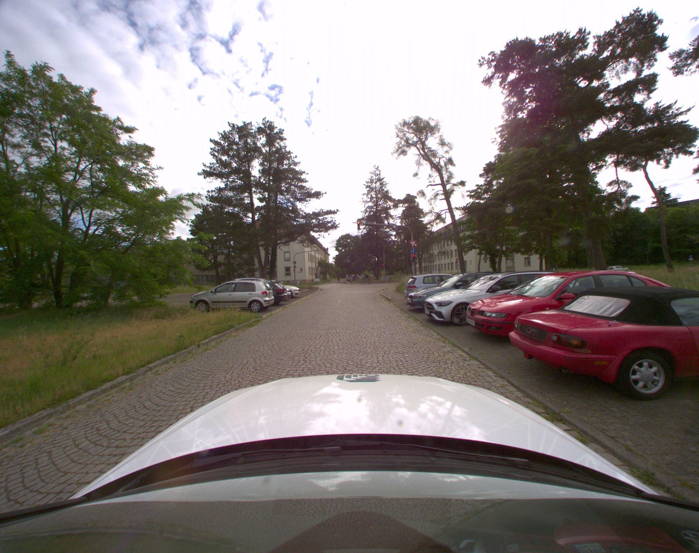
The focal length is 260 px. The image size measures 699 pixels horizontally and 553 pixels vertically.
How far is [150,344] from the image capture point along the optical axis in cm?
615

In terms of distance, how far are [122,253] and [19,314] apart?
3.79 m

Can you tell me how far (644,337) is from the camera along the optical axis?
3.06 m

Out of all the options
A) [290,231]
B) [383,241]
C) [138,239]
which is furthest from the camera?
[383,241]

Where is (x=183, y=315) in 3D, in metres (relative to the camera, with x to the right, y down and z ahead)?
(-6.84, 1.61, 10.49)

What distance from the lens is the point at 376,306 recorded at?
12.8 m

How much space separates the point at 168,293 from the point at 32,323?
4293 millimetres

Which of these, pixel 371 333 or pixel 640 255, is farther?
pixel 640 255

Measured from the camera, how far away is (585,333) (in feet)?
10.6

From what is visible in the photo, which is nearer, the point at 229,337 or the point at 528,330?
the point at 528,330

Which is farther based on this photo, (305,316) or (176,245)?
(176,245)

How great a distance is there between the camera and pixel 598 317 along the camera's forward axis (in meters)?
3.50

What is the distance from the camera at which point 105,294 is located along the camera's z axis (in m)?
10.6

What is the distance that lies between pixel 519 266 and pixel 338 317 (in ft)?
214

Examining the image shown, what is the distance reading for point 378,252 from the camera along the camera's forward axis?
176ft

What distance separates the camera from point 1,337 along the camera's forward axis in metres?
6.98

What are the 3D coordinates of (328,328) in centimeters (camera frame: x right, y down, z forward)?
(-77, 156, 771)

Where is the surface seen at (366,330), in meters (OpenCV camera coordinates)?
(0.34, 1.52, 7.32)

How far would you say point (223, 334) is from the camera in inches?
299

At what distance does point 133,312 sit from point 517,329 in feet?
43.2

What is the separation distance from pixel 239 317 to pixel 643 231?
11559 centimetres

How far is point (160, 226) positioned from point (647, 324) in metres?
13.2

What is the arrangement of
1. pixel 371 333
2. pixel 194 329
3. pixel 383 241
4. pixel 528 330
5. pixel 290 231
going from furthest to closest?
pixel 383 241
pixel 290 231
pixel 194 329
pixel 371 333
pixel 528 330
